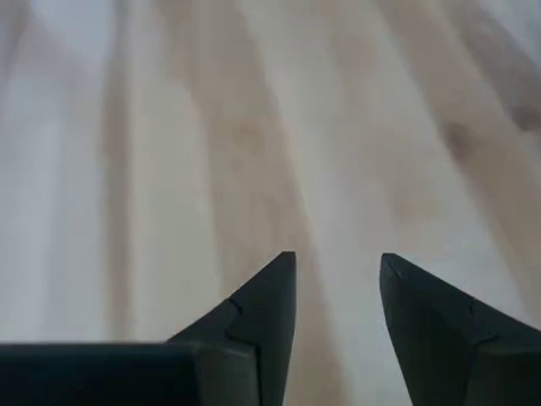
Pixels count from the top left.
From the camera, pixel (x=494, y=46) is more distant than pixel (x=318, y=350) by 6.6 centimeters.
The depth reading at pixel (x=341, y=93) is 21.9 centimeters.
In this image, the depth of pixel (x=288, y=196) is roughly 19.1 centimeters.
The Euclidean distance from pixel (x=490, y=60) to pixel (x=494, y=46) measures 1.4 centimeters.
